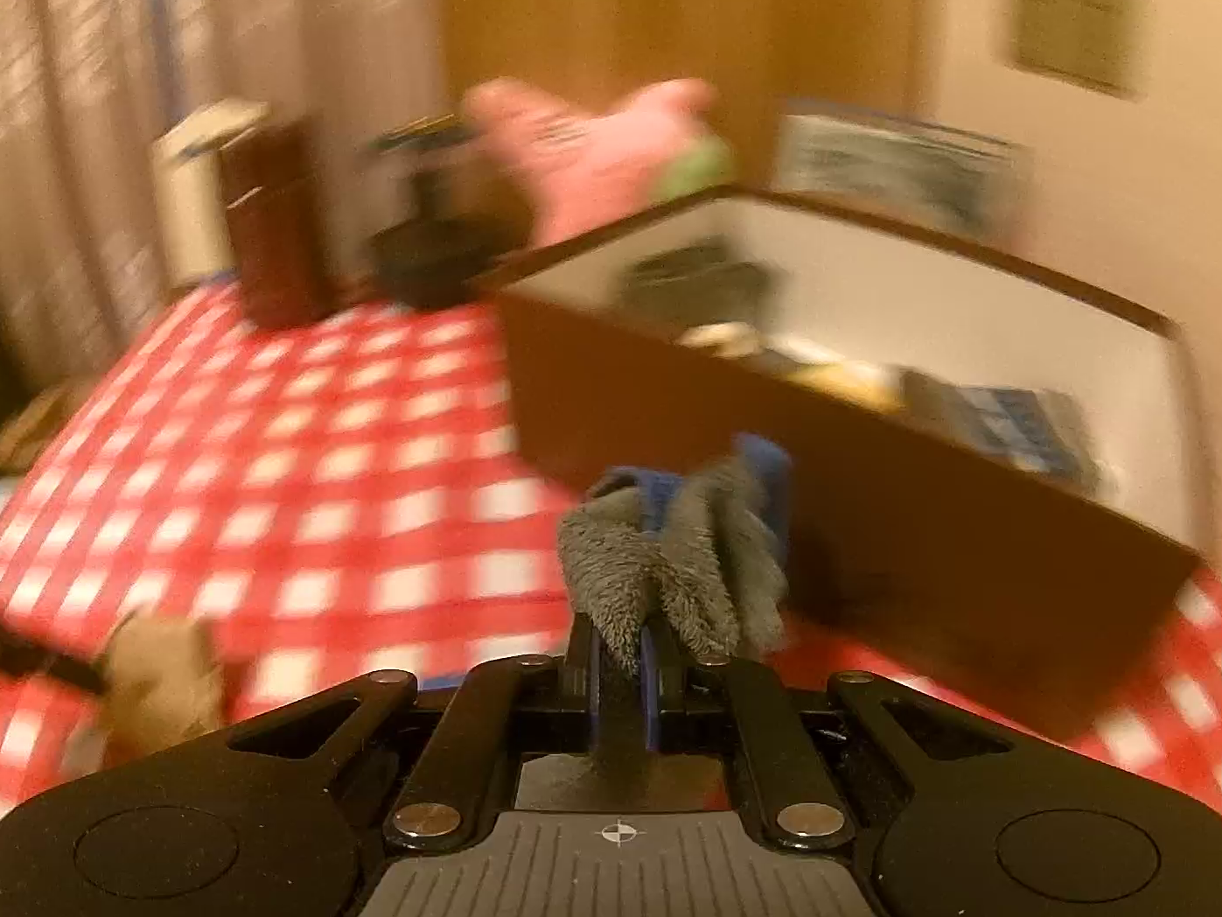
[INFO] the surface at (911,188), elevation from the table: 124 millimetres
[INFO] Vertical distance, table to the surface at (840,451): 101 millimetres
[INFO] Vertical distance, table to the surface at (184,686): 21 millimetres
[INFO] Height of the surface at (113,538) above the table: 0 millimetres
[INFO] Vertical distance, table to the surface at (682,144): 134 millimetres
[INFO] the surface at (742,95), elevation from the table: 172 millimetres
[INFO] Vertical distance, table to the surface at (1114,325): 111 millimetres
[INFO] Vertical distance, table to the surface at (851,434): 110 millimetres
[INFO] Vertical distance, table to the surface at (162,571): 0 millimetres
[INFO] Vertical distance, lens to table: 241 millimetres
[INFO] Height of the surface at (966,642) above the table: 39 millimetres
